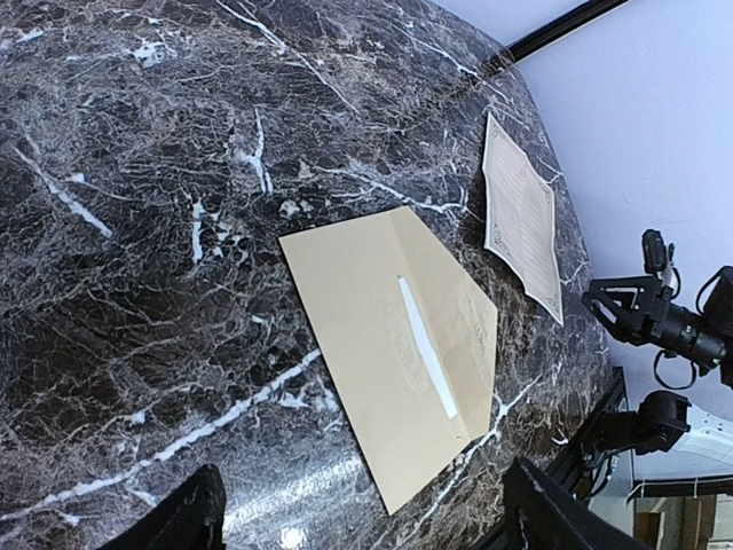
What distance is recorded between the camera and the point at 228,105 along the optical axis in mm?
256

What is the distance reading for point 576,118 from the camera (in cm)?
68.9

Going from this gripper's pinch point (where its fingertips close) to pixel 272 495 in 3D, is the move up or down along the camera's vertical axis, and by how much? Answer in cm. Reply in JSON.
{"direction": "down", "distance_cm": 8.0}

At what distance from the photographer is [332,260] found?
280 millimetres

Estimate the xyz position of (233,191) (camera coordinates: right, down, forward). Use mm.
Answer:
(-81, -55, 246)

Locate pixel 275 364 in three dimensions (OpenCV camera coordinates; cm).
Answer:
(-5.0, 5.5, 23.7)

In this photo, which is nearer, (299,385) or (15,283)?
(15,283)

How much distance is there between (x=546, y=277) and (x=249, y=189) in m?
0.422

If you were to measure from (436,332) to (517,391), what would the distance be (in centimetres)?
15.5

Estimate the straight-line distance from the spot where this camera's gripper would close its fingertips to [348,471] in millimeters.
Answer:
176

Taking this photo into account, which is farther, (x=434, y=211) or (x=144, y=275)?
(x=434, y=211)

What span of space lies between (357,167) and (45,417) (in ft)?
0.940

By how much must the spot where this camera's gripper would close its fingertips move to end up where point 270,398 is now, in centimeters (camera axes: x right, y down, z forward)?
(-5.5, 2.1, 13.7)

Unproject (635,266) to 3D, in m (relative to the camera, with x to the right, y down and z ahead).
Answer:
(0.545, -0.020, 0.637)

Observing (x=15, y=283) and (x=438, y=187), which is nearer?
(x=15, y=283)

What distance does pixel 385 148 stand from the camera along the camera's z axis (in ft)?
1.148

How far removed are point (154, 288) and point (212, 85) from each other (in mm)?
155

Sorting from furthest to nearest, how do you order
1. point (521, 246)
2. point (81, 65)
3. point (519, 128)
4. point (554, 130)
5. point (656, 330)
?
point (554, 130)
point (519, 128)
point (521, 246)
point (656, 330)
point (81, 65)

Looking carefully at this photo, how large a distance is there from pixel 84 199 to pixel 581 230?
0.818 meters

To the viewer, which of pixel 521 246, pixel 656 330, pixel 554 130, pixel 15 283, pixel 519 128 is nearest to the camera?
pixel 15 283

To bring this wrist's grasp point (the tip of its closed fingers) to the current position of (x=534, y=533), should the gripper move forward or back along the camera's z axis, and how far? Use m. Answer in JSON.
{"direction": "back", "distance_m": 0.019}

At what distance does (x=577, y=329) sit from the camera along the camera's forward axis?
1.775 feet

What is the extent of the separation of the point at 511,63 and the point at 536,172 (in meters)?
0.278

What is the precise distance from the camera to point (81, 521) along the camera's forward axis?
0.464 feet

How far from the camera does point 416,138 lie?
385mm

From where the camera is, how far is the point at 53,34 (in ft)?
0.582

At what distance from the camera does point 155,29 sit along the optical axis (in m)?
0.229
